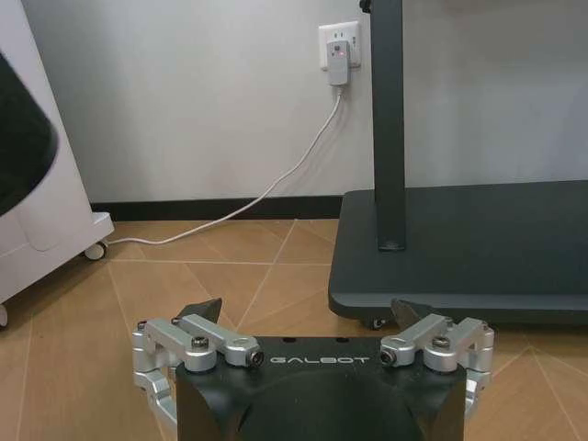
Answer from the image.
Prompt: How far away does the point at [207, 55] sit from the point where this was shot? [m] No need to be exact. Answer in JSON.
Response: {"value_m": 0.83}

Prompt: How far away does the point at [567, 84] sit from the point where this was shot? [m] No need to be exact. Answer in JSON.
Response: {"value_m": 0.70}

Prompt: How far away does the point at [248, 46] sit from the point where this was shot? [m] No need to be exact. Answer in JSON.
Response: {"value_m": 0.80}

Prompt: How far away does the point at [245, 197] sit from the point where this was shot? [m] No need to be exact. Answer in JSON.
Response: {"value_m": 0.95}

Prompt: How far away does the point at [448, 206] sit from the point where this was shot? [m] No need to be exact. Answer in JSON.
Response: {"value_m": 0.67}

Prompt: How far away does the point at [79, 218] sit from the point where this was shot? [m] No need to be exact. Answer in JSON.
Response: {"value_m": 0.74}

